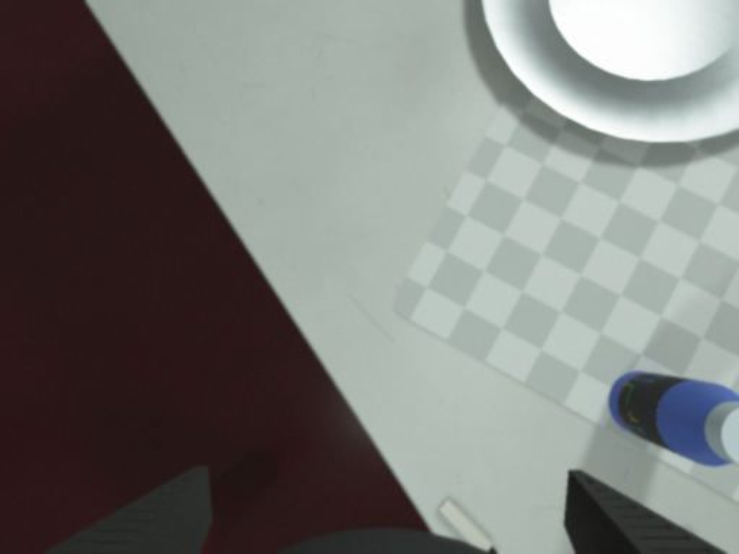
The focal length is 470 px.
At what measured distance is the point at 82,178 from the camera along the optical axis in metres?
1.178

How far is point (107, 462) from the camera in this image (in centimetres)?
109.2

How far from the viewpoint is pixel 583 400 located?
0.338m

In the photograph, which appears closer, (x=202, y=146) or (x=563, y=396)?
(x=563, y=396)

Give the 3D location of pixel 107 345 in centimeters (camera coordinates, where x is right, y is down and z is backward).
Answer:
(-62.0, 16.2, -112.4)

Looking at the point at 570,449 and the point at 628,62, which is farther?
the point at 628,62

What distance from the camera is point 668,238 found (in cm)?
34.6

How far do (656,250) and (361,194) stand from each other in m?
0.221

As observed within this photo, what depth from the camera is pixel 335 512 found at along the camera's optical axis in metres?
1.042

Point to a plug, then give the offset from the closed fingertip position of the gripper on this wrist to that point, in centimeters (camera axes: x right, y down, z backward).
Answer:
[465,525], offset (6.2, 11.0, -19.4)

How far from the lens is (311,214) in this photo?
0.370 meters

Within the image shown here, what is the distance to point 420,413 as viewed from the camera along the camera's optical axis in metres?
0.347

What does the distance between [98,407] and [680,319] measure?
118.2 centimetres

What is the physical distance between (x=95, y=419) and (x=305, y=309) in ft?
3.270

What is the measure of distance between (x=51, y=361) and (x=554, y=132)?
122.3 cm

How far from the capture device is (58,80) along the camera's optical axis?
121.4 cm

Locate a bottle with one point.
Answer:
(679, 416)

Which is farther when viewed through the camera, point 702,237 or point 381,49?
point 381,49

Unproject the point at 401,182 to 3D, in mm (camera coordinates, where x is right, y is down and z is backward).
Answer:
(25, -73, -367)
